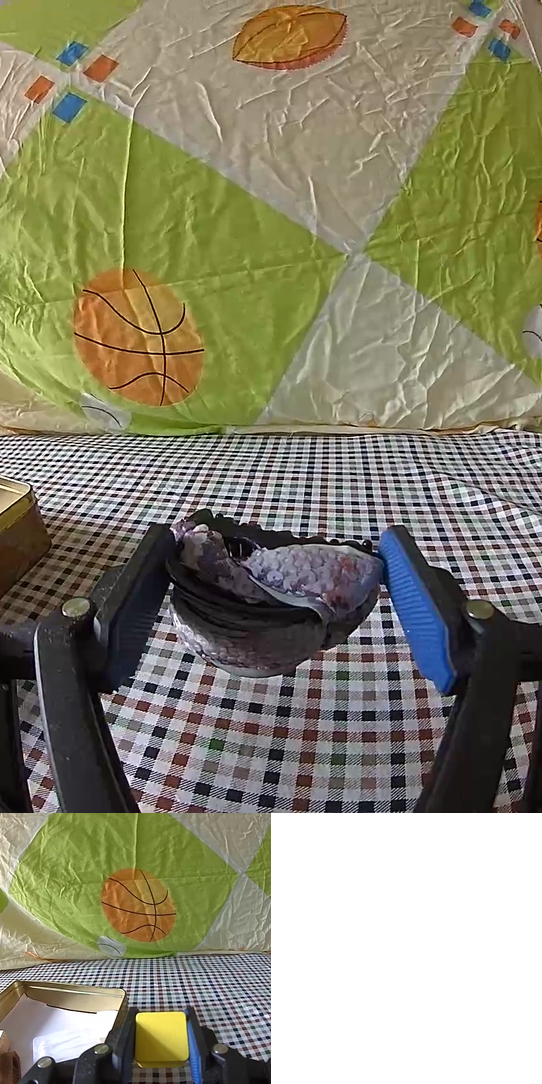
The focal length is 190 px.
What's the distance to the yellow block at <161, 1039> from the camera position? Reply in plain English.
Looks like 9 cm.
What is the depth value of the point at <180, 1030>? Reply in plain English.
9 cm or so.
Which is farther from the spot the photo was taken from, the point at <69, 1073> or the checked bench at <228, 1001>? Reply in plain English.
The checked bench at <228, 1001>, by depth.
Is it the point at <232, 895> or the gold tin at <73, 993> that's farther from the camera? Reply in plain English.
The more distant is the point at <232, 895>.
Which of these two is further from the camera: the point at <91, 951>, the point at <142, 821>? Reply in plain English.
I'd go with the point at <91, 951>.
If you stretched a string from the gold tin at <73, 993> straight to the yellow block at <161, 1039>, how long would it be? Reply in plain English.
About 19 cm.
